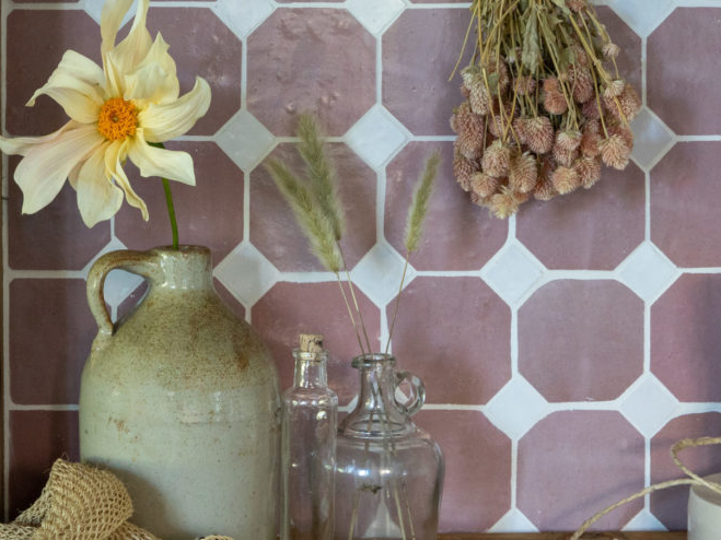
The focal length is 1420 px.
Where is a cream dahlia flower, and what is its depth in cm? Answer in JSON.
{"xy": [112, 120], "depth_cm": 99.0}
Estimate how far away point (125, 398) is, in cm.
99.1
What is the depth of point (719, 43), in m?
1.113
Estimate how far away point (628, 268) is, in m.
1.116
